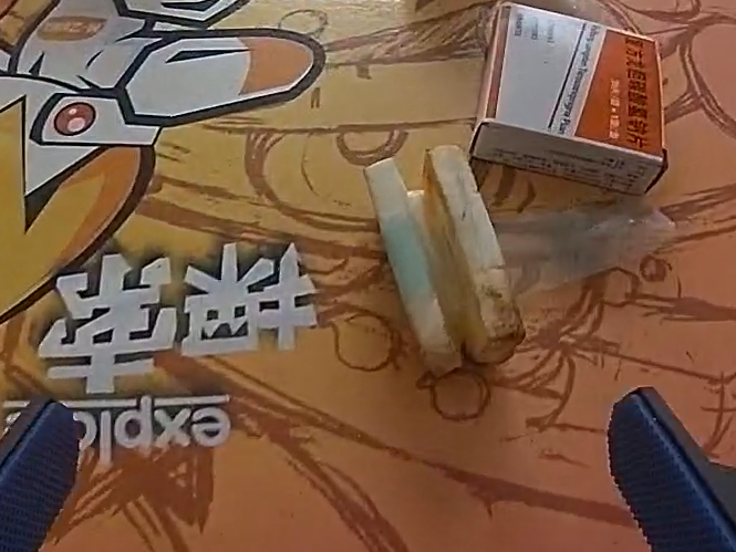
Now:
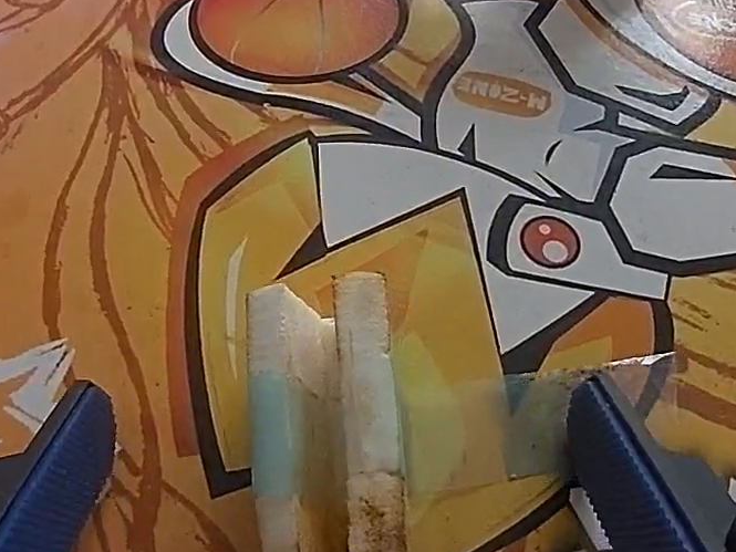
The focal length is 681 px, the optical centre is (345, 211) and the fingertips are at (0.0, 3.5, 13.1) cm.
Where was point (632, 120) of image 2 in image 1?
[165, 24]
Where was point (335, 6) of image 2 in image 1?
out of view
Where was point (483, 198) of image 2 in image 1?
[36, 99]
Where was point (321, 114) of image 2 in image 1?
out of view
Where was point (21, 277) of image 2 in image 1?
out of view
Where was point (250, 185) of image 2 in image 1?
out of view
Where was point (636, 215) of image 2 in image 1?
[145, 90]
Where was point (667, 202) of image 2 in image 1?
[175, 77]
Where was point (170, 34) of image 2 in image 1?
out of view
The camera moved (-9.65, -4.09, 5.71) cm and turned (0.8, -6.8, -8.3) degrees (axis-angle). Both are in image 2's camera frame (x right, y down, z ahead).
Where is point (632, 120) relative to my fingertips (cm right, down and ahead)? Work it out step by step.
In image 1: (165, 24)
Lens distortion: too large to triangulate
Depth ≈ 15.9 cm
Right of the camera ≈ 7.2 cm
Down from the camera ≈ -2.3 cm
Offset = (right, down, depth) - fingertips = (7.2, -2.3, 15.9) - (0.0, 3.5, 13.1) = (7.2, -5.8, 2.8) cm
Between the fingers? no
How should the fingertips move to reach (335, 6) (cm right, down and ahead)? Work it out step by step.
In image 1: out of view, so can't triangulate
Depth ≈ 18.2 cm
Right of the camera ≈ -0.3 cm
Down from the camera ≈ -5.7 cm
Offset = (right, down, depth) - fingertips = (-0.3, -5.7, 18.2) - (0.0, 3.5, 13.1) = (-0.3, -9.2, 5.1) cm
Between the fingers? no
